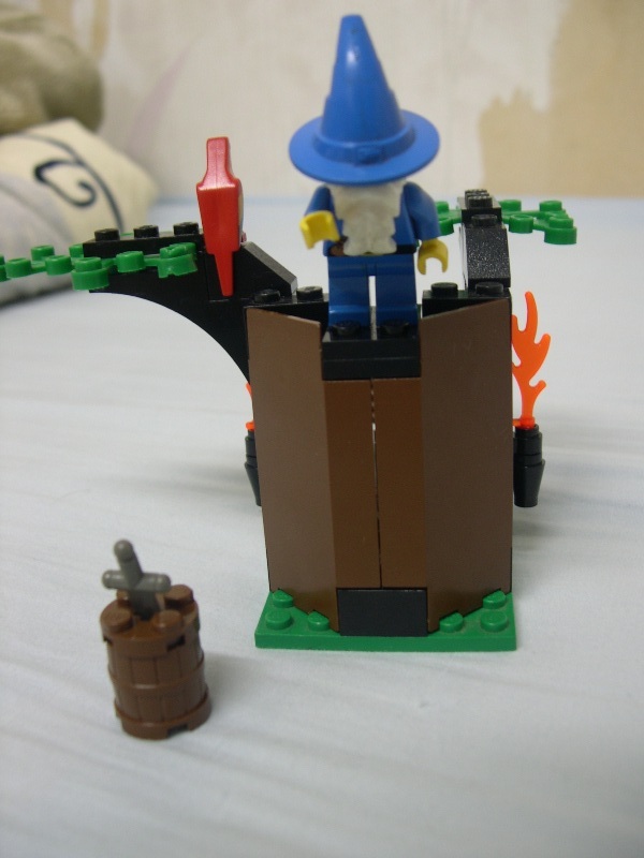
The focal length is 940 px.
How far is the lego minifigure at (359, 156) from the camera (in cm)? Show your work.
Endpoints: (347, 15), (388, 329)
True span ≈ 5.1 cm
Span in the image = √((388 - 347)² + (329 - 15)²) = 317 px
Distance from the camera = focal length × true span / span in the image = 940 × 5.1 / 317 = 15.1 cm
